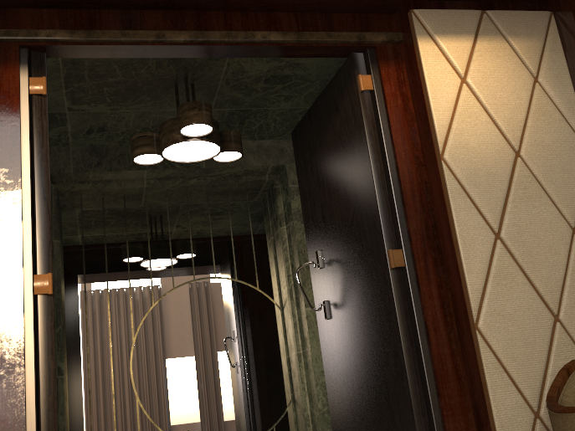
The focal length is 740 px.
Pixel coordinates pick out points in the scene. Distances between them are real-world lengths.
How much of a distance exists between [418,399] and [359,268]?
0.56m

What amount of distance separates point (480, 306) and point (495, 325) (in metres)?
0.07

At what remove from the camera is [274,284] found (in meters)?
4.29

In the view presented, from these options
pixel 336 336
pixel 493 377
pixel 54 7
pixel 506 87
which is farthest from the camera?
pixel 336 336

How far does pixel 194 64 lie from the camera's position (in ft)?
10.7

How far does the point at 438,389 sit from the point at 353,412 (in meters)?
0.55

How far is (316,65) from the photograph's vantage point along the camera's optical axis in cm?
340

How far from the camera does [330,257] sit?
3092 millimetres

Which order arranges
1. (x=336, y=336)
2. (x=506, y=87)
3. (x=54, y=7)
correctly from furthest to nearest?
(x=336, y=336)
(x=506, y=87)
(x=54, y=7)

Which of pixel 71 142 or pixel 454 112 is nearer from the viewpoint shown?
pixel 454 112

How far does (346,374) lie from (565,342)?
88cm

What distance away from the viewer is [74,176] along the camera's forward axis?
154 inches

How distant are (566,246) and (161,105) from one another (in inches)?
78.2

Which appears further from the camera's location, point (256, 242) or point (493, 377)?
point (256, 242)

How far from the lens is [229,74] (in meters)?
3.37

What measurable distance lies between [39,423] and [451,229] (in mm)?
1440

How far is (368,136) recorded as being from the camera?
272 cm

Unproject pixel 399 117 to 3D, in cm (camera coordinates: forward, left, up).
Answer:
(273, -41, 36)

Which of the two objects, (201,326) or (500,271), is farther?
(201,326)

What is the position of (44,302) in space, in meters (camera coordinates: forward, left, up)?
(2.28, 0.75, -0.27)

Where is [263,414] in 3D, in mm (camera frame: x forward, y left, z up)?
(4056, 132, -1079)

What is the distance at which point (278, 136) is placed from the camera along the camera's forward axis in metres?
4.18

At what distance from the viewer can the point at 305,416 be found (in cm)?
392
